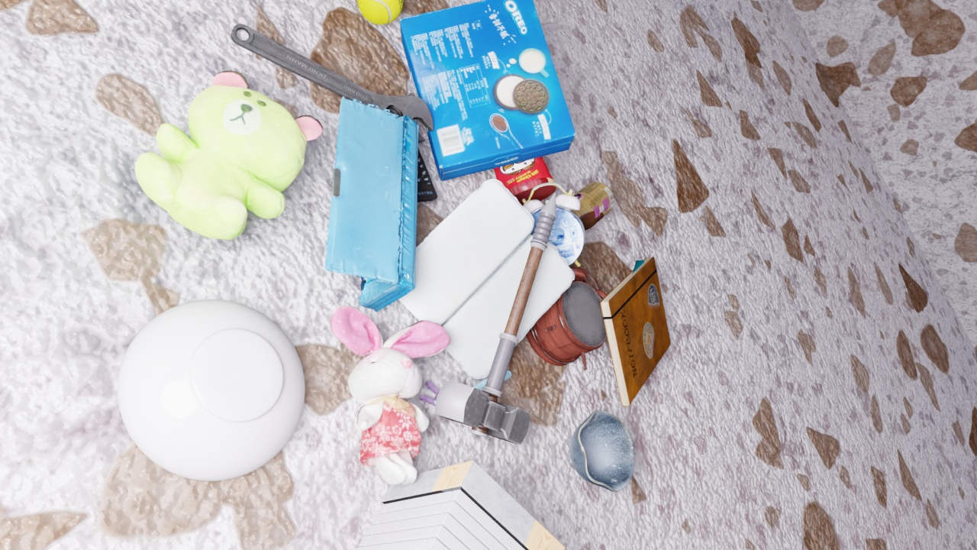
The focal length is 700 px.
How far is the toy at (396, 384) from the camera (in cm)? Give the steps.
Edges: (406, 327), (406, 484)
True size parallel to the image plane ≈ 17.2 cm
Size in the image = 484 - 327 = 157 px
Depth = focal length × true size / size in the image = 700 × 17.2 / 157 = 76.7 cm
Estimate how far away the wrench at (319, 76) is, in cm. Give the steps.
Edges: (230, 34), (432, 118)
True size parallel to the image plane ≈ 27.9 cm
Size in the image = √((432 - 230)² + (118 - 34)²) = 219 px
Depth = focal length × true size / size in the image = 700 × 27.9 / 219 = 89.2 cm
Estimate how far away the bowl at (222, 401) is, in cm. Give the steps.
Edges: (117, 389), (305, 389)
True size parallel to the image plane ≈ 17.8 cm
Size in the image = 305 - 117 = 188 px
Depth = focal length × true size / size in the image = 700 × 17.8 / 188 = 66.3 cm
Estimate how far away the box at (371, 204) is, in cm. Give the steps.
Edges: (377, 106), (367, 307)
True size parallel to the image plane ≈ 23.8 cm
Size in the image = √((377 - 367)² + (307 - 106)²) = 201 px
Depth = focal length × true size / size in the image = 700 × 23.8 / 201 = 82.9 cm
